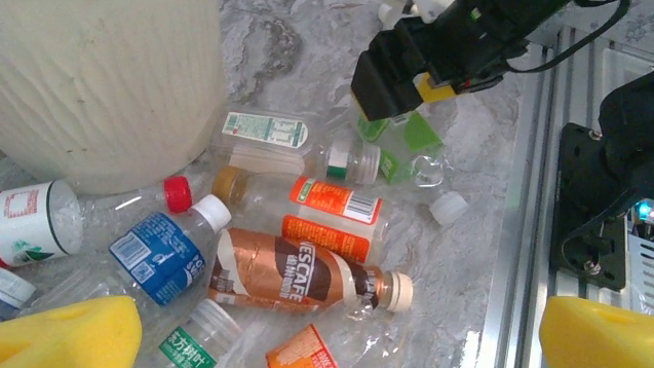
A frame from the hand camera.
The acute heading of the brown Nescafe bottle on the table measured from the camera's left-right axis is 4°.
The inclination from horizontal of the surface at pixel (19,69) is 84°.
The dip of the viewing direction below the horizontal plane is 59°.
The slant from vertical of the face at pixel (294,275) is 66°.
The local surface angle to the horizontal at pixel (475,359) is 0°.
